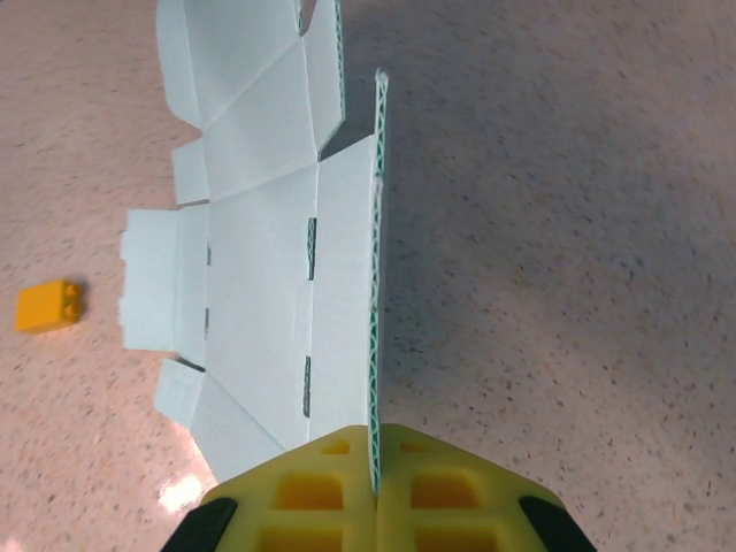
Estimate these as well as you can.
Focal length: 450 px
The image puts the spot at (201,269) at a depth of 10.2 in.
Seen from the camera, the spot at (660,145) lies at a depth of 11.1 in.
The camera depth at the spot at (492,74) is 12.7 in.
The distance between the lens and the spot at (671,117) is 11.2 in.
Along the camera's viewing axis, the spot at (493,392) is 10.1 in out.
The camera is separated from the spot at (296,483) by 2.8 in.
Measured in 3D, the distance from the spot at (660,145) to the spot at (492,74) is 4.8 in.
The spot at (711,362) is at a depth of 9.4 in.
